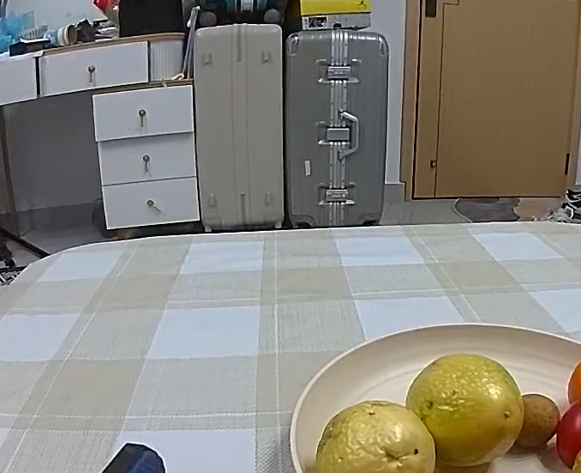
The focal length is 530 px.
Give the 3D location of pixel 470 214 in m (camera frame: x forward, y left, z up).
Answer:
(2.445, -0.860, 0.118)

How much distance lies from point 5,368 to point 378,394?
0.30m

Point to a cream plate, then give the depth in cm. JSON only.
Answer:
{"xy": [389, 360], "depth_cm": 34.3}

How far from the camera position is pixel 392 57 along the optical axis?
2443 mm

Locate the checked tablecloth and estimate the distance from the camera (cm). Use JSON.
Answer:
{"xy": [192, 377], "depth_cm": 37.2}

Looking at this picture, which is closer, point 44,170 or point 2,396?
point 2,396

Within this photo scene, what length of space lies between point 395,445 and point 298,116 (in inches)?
71.69

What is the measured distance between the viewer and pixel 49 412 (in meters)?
0.33

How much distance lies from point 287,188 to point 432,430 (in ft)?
6.02

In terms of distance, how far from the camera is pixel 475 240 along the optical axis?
0.64 metres

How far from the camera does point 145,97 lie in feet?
6.29

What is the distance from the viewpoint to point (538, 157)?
264.6cm

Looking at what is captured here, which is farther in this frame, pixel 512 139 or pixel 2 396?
pixel 512 139

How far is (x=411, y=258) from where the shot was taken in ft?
1.89

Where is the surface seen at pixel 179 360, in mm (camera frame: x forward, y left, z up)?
(396, 88, -93)

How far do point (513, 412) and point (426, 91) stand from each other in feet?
8.15

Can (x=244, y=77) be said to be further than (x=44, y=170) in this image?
No

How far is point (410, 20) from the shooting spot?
2.39 metres

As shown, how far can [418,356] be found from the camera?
350 mm
